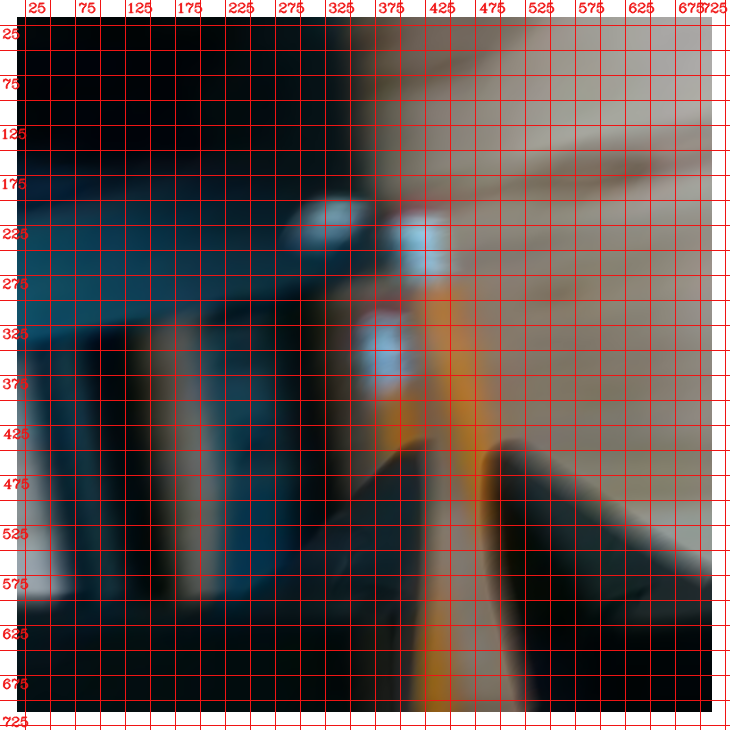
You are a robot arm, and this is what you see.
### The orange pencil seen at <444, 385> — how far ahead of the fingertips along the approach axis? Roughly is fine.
54 mm forward.

